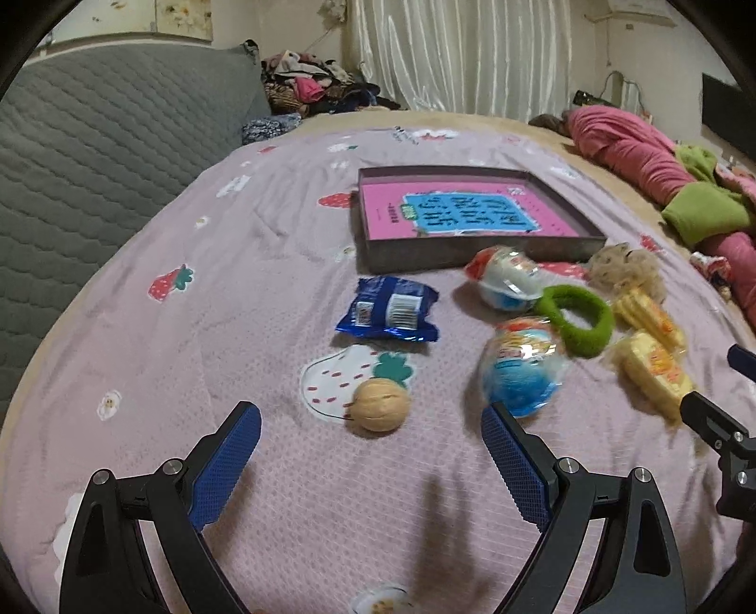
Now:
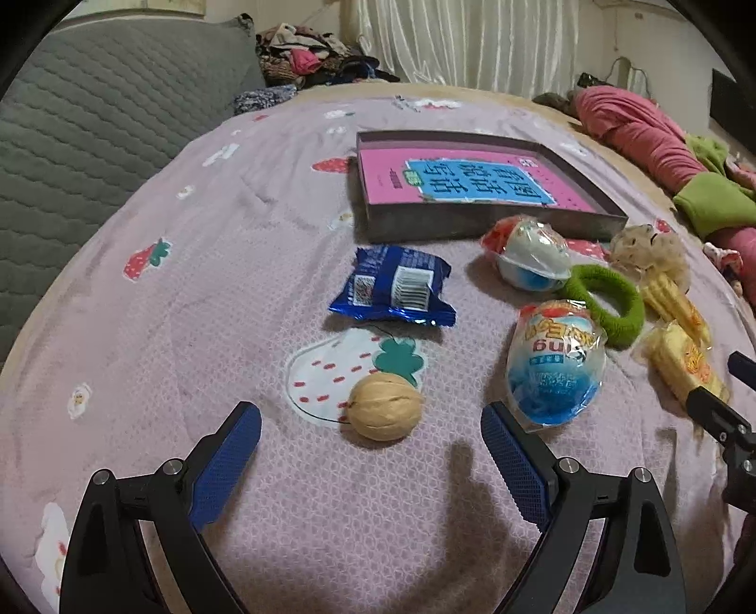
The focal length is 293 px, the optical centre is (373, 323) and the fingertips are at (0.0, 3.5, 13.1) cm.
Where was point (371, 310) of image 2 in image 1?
[370, 329]
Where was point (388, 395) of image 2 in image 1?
[381, 394]
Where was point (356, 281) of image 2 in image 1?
[358, 306]
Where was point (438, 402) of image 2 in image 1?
[424, 402]
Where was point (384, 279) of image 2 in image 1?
[381, 304]
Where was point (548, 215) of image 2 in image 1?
[526, 243]
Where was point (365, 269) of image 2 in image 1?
[366, 296]
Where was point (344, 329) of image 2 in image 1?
[348, 345]
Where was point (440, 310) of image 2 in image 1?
[426, 329]
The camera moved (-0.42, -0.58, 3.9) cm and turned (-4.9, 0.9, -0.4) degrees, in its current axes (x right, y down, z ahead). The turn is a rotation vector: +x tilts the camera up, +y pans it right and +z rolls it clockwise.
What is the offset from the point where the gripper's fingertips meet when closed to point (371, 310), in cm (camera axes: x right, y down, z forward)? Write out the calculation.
In image 1: (370, 329)
Lens distortion: small
Without the rotation = (370, 329) rotated by (4.9, -0.9, 0.4) degrees = (365, 304)
Shift in x = 365 - 371 = -6 px, too small to triangulate
Depth ~ 16.7 cm
Right of the camera = (x - centre x) * depth / focal length = (371 - 373) * 16.7 / 293 = -0.1 cm
Down from the camera = (y - centre y) * depth / focal length = (310 - 323) * 16.7 / 293 = -0.7 cm
Offset = (right, down, depth) - fingertips = (-0.1, -0.7, 16.7) - (0.0, 3.5, 13.1) = (-0.1, -4.2, 3.6) cm
Would the fingertips close on that exact spot? no
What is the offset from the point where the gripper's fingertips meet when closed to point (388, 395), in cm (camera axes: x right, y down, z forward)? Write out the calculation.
In image 1: (381, 394)
Lens distortion: small
Without the rotation = (381, 394) rotated by (4.9, -0.9, 0.4) degrees = (376, 368)
Shift in y = 368 - 395 = -27 px
Pixels from centre = 368 - 323 = 45 px
Depth = (focal length * move down - pixels from centre * move ahead) / shift = (293 * (-0.58) - 45 * 3.9) / (-27) = (-169.94 - 175.5) / (-27) = -345.44 / (-27) = 12.8 cm
Right of the camera = (x - centre x) * depth / focal length = (388 - 373) * 12.8 / 293 = 0.7 cm
Down from the camera = (y - centre y) * depth / focal length = (395 - 323) * 12.8 / 293 = 3.1 cm
Offset = (right, down, depth) - fingertips = (0.7, 3.1, 12.8) - (0.0, 3.5, 13.1) = (0.7, -0.4, -0.3) cm
Would the fingertips close on that exact spot? yes
